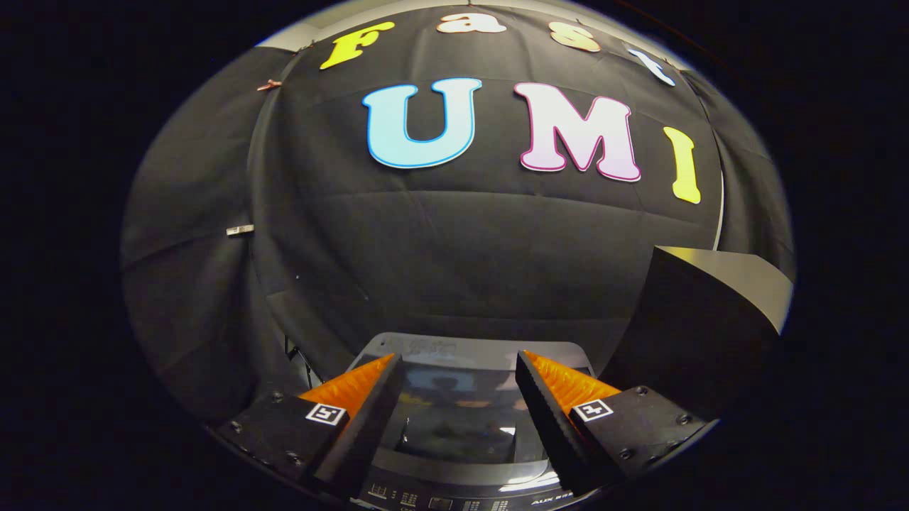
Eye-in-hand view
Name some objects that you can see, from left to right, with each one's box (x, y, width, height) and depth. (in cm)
1. blue letter U: [362, 78, 119, 90]; 49.9 cm
2. pink letter M: [514, 82, 127, 100]; 43.6 cm

